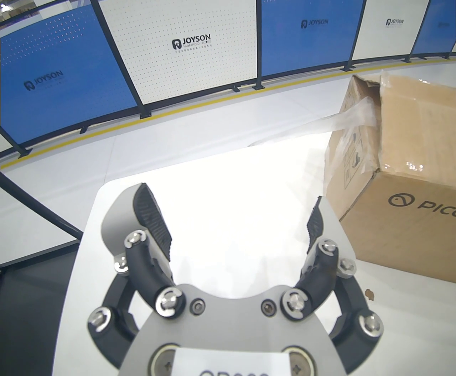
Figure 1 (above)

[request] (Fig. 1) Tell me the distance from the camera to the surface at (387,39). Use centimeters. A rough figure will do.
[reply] 231 cm.
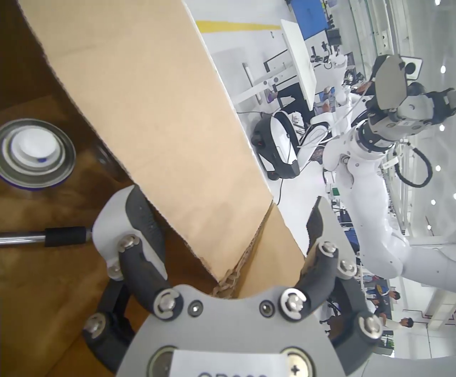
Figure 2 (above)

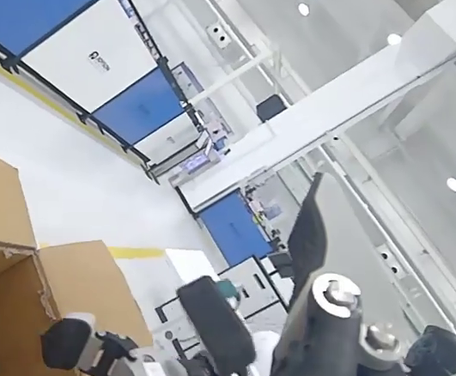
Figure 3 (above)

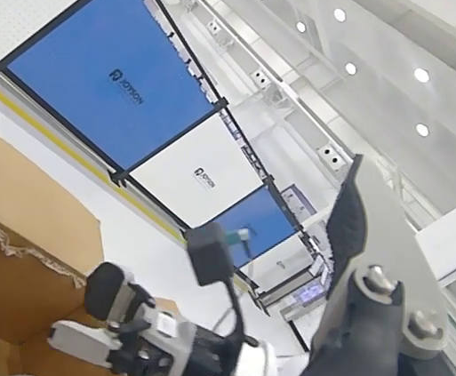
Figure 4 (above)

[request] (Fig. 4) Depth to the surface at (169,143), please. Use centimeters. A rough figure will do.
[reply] 372 cm.
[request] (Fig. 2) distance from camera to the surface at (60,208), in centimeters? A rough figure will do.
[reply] 17 cm.
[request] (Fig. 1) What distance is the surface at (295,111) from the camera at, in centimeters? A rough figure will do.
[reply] 177 cm.
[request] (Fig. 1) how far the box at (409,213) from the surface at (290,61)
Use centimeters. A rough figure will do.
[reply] 278 cm.
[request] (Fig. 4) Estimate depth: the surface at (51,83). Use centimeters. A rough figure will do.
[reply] 273 cm.
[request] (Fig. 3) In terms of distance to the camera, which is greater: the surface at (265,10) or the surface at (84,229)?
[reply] The surface at (265,10).
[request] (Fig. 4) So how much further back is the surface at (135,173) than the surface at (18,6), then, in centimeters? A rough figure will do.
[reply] 160 cm.
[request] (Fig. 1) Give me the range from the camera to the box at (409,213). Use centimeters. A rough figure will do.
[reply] 15 cm.
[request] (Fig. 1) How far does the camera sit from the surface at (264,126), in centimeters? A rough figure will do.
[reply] 162 cm.
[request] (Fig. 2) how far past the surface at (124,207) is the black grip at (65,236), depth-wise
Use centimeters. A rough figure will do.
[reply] 8 cm.
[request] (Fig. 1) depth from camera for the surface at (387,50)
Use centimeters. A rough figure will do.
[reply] 245 cm.
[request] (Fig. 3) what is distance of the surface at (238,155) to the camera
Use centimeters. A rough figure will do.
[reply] 798 cm.
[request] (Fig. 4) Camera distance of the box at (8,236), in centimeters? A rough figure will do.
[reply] 44 cm.
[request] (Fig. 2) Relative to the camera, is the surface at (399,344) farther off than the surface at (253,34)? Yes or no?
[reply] Yes.
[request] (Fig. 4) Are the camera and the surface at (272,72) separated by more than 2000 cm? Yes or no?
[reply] No.
